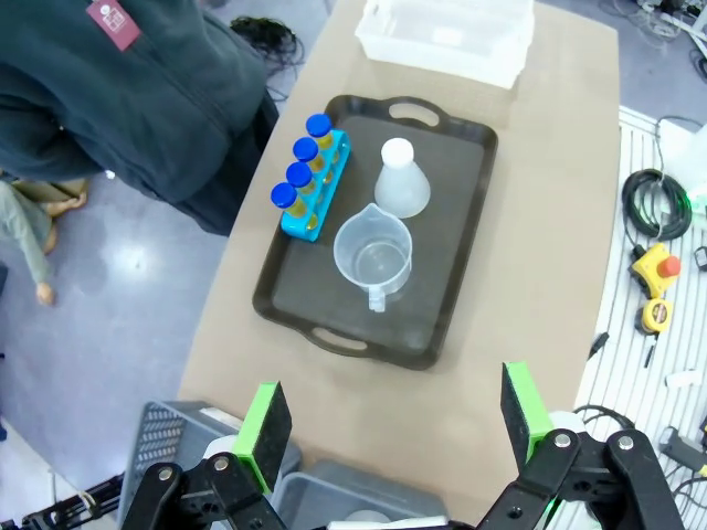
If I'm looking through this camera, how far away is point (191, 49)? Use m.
0.508 m, roughly.
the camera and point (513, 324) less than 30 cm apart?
Nope
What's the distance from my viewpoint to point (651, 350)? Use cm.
The depth is 61.3 cm.
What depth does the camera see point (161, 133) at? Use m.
0.538 m.
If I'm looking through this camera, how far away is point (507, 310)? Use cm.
Looks like 55.6 cm.
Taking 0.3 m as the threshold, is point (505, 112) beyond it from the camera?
Yep
